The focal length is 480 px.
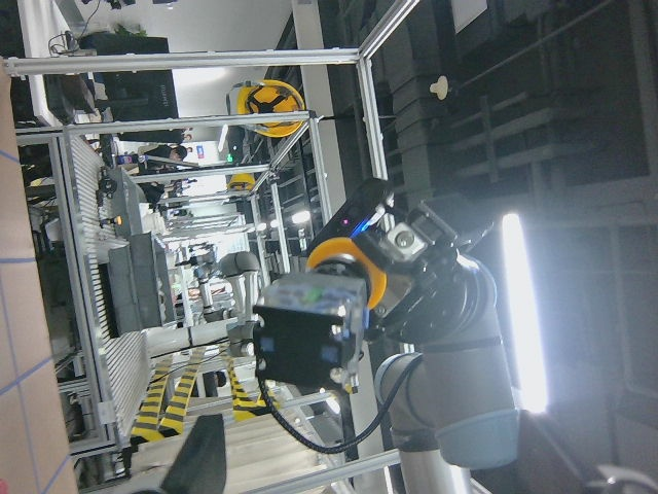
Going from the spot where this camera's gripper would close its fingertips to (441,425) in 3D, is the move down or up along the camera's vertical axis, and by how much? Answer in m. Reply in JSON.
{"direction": "down", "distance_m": 0.104}

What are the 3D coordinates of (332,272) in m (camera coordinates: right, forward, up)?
(0.001, 0.311, -0.015)

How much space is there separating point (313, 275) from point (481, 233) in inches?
5.62

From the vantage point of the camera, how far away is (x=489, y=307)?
1.353ft

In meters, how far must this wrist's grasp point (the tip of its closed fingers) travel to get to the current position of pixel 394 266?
0.173

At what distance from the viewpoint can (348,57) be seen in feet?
4.236

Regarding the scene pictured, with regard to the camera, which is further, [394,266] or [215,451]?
[394,266]

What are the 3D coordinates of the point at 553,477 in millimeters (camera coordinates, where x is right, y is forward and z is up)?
(57, 122, -58)

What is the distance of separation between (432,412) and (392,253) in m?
0.209

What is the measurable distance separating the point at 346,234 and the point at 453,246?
7.5 cm

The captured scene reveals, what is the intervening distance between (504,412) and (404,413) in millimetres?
106

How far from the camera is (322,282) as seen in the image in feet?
0.991

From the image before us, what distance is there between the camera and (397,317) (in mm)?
358

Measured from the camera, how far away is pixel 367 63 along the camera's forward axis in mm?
1311

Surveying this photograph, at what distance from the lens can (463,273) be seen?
1.251 feet

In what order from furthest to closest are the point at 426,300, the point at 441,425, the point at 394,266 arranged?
the point at 441,425, the point at 426,300, the point at 394,266

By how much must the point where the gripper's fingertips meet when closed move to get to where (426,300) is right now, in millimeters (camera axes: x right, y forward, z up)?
(59, 200, 19)

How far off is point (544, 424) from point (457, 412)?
310 millimetres

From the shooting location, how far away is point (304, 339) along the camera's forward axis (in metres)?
0.297

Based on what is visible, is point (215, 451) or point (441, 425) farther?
point (441, 425)

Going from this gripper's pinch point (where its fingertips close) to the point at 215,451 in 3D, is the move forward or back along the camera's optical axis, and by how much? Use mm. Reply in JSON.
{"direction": "back", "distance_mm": 26}

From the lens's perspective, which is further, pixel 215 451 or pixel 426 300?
pixel 426 300

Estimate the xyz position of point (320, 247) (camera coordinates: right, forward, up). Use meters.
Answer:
(-0.007, 0.312, 0.001)

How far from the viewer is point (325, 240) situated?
33.7 cm

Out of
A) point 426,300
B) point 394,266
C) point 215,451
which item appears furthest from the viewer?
point 426,300

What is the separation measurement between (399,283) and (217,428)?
21.3cm

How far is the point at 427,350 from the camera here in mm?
428
